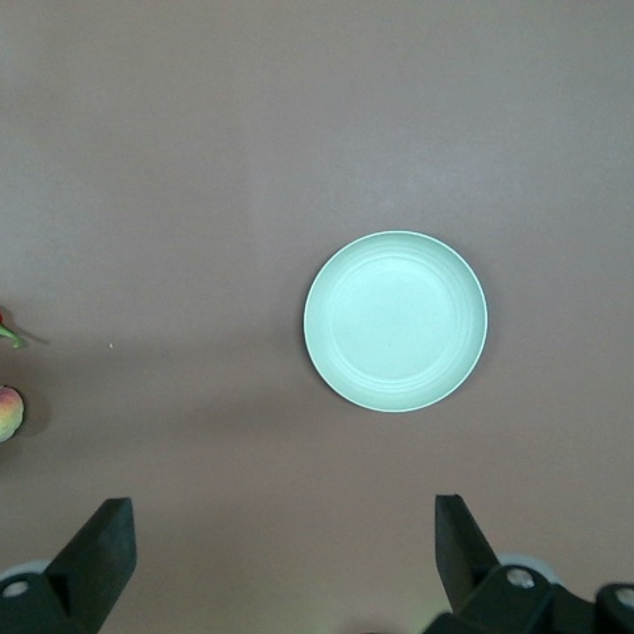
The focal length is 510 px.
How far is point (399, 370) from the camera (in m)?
0.64
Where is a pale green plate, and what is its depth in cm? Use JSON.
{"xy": [396, 322], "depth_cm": 64.0}
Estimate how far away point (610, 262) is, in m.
0.62
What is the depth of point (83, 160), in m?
0.63
